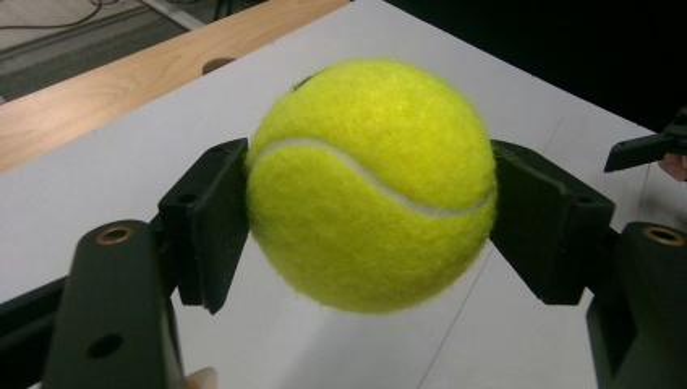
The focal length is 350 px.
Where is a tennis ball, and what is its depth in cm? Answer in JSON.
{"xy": [370, 196], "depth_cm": 7.9}
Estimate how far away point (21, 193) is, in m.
0.230
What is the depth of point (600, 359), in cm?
7.1
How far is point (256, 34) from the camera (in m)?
0.437
